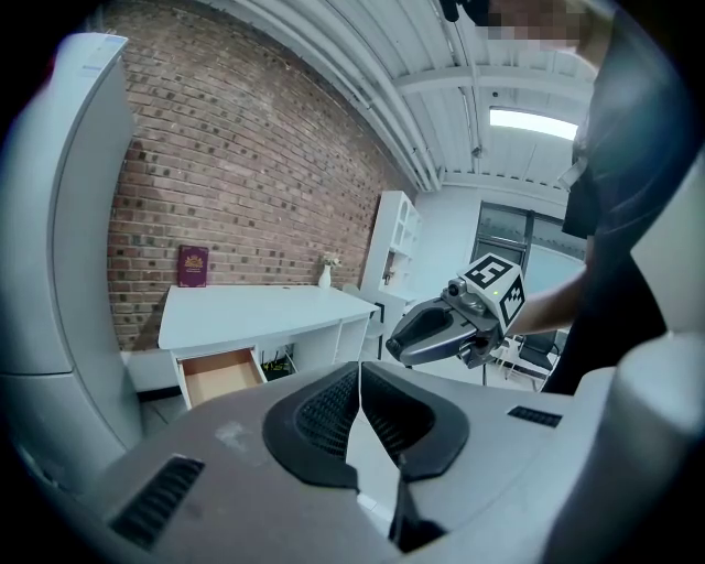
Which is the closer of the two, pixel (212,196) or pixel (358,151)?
pixel (212,196)
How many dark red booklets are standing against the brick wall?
There is one dark red booklet against the wall.
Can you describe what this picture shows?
A wide-angle view from a gripper shows a room with a brick wall, a white desk with an open drawer, a tall pale cabinet or fridge on the left, and a person in dark clothes on the right with another gripper.
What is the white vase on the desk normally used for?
It is normally used for holding flowers.
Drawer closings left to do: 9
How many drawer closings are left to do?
9 drawer closings
